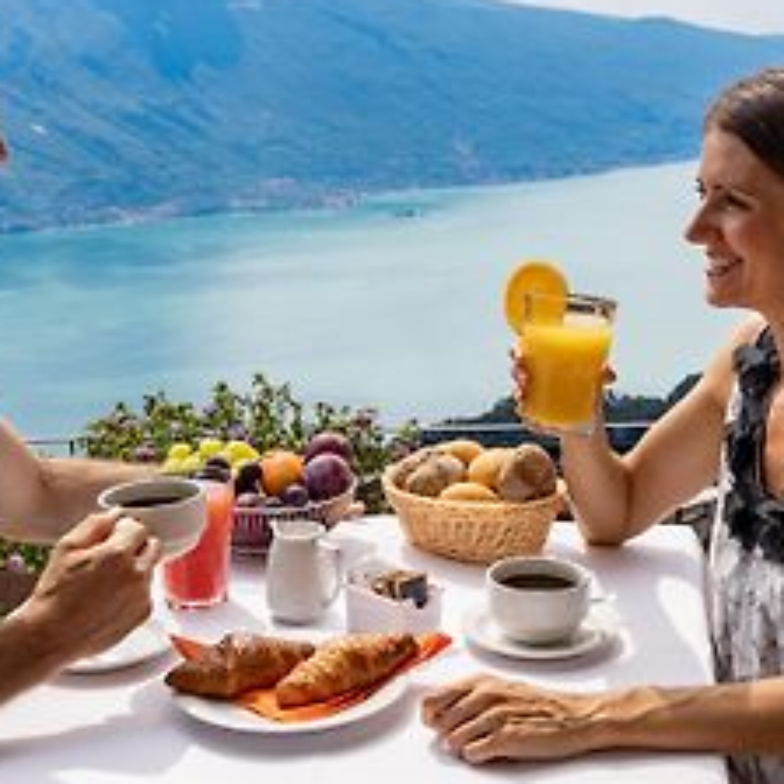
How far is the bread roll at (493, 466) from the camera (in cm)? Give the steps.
Edge pixels: (507, 448), (491, 489)
Real size ~ 5.5 cm
Size in pixels = sqrt((507 - 491)**2 + (489 - 448)**2) = 44 px
Focal length ~ 1370 px
Depth = focal length * real size / size in pixels = 1370 * 5.5 / 44 = 171.2 cm
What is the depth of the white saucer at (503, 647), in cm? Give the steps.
Edge pixels: (464, 637), (619, 638)
Real size ~ 15.7 cm
Size in pixels = sqrt((619 - 464)**2 + (638 - 637)**2) = 155 px
Depth = focal length * real size / size in pixels = 1370 * 15.7 / 155 = 138.8 cm
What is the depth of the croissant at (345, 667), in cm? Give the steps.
Edge pixels: (275, 686), (418, 647)
Real size ~ 13.5 cm
Size in pixels = sqrt((418 - 275)**2 + (686 - 647)**2) = 148 px
Depth = focal length * real size / size in pixels = 1370 * 13.5 / 148 = 125.0 cm
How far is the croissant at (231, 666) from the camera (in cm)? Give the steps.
Edge pixels: (174, 647), (314, 647)
Real size ~ 12.9 cm
Size in pixels = 314 - 174 = 140 px
Depth = focal length * real size / size in pixels = 1370 * 12.9 / 140 = 126.2 cm
